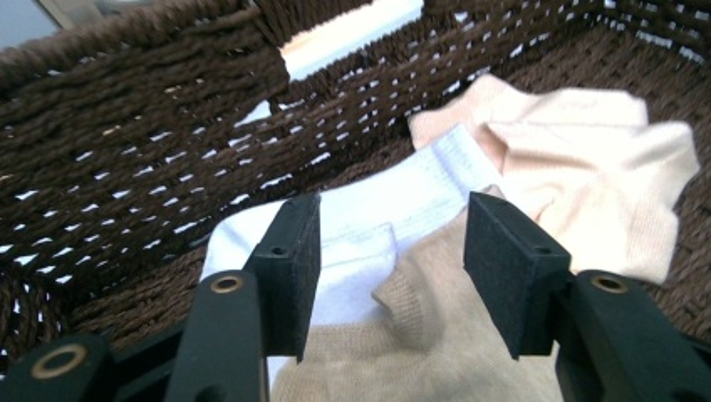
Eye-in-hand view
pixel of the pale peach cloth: (579, 164)
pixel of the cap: not in the image
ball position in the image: not in view
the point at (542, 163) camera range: 6.9 inches
